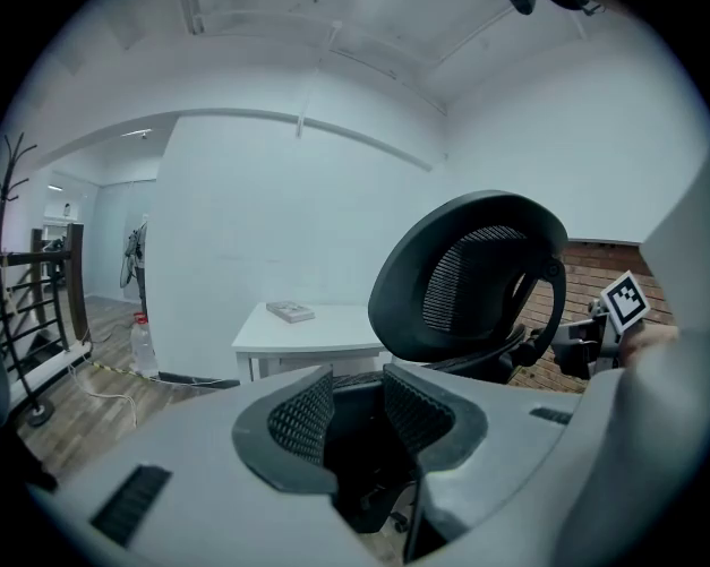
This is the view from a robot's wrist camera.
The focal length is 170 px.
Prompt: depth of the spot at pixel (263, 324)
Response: 77 centimeters

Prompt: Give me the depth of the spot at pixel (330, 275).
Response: 127 centimeters

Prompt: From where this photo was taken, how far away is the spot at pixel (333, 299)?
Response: 131 centimeters

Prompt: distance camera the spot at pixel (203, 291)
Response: 96 centimeters

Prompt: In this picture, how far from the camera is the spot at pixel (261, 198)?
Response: 101 centimeters

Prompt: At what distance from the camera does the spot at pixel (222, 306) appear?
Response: 103 centimeters

